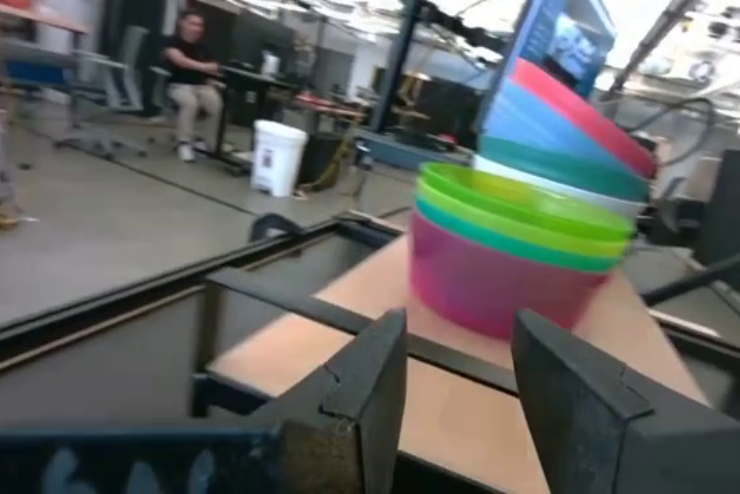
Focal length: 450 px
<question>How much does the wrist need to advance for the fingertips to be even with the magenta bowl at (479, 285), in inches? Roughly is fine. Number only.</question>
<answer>4</answer>
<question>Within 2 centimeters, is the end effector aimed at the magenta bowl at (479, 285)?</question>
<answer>Nope.</answer>
